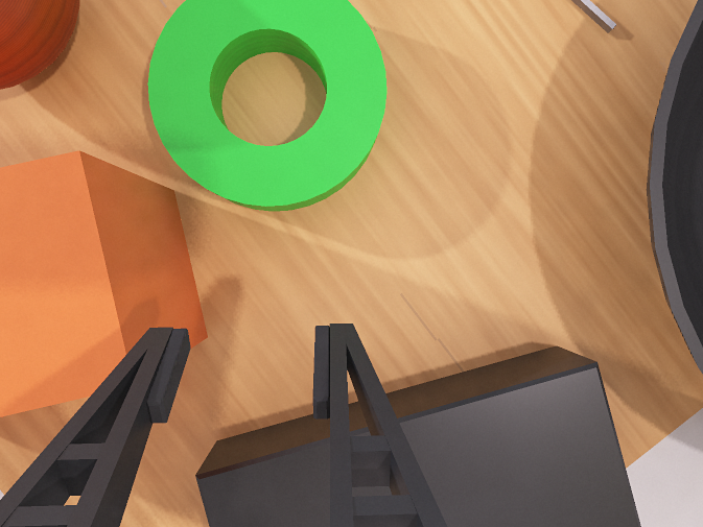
**Question:** How far back from the lens is point [521, 324], in centimeters? Answer in JSON.
**Answer:** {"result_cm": 19}

**Question:** Am I right that point [470, 400] is closer to the camera than the block at [73, 278], or not? Answer in JSON.
**Answer:** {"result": false}

**Question:** Depth estimate for point [508, 302], please. Use centimeters. Answer in JSON.
**Answer:** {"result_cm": 19}

**Question:** How much distance separates the camera from point [56, 243], in centimeters? Answer in JSON.
**Answer:** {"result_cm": 11}

**Question:** Now determine: point [567, 37] or point [6, 28], which is farther from the camera? Answer in JSON.
**Answer:** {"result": "point [567, 37]"}

**Question:** Point [247, 455] is how far from the camera, in centimeters? Answer in JSON.
**Answer:** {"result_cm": 16}

